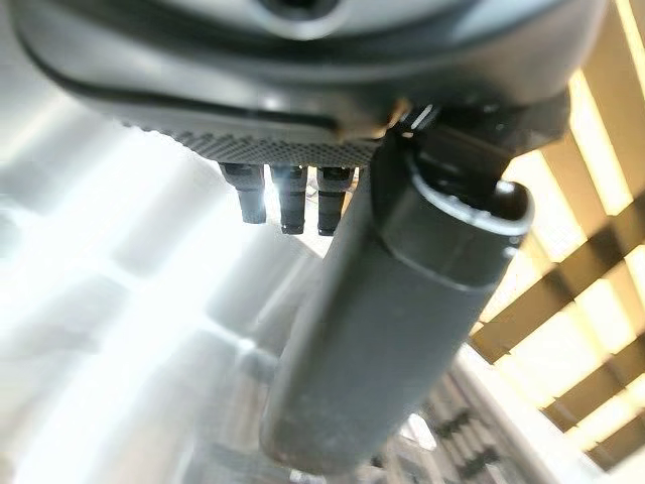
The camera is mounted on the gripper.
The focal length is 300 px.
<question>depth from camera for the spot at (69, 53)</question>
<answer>~4.6 centimetres</answer>
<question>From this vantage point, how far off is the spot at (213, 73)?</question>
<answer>~4.9 centimetres</answer>
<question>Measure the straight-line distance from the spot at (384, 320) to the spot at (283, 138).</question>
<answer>~4.4 centimetres</answer>
